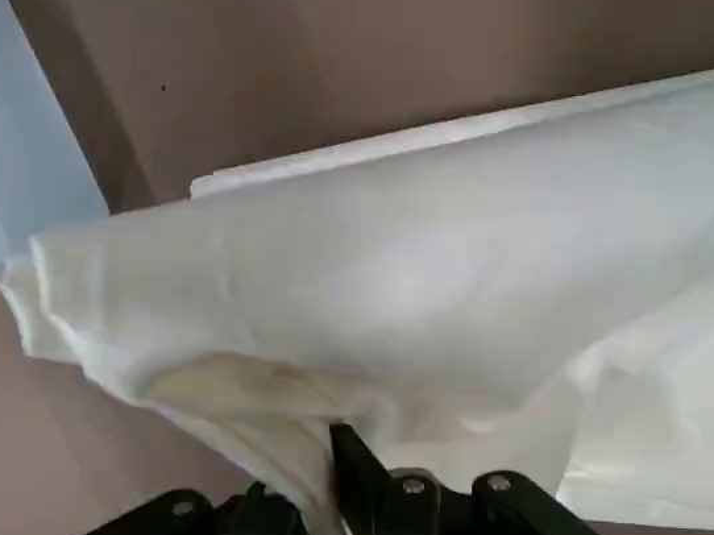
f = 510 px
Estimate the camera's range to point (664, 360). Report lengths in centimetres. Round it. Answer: 25
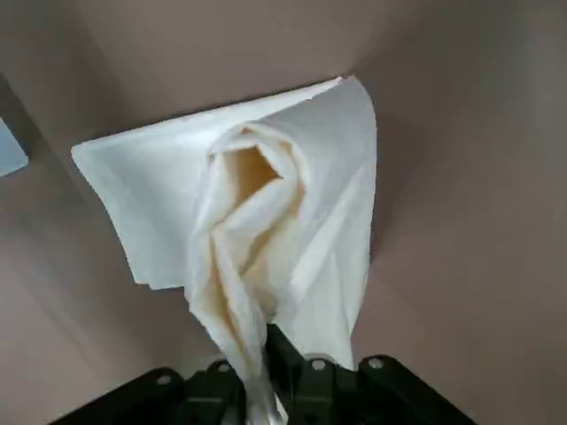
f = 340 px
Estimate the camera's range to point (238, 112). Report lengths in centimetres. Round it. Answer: 41
